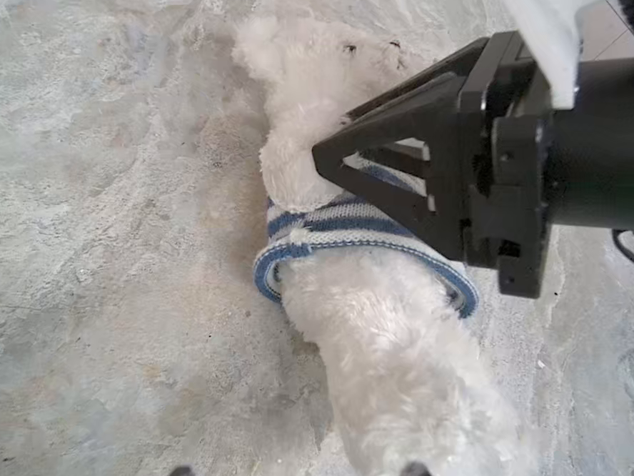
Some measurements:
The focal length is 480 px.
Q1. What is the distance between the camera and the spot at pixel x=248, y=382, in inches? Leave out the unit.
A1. 11.5

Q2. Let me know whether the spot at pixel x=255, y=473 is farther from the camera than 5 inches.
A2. yes

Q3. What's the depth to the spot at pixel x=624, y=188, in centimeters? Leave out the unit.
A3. 16.0

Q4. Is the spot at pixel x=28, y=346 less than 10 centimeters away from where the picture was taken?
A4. no

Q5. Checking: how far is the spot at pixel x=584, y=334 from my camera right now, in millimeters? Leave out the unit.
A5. 440

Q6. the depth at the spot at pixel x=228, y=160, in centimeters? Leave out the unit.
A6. 35.5

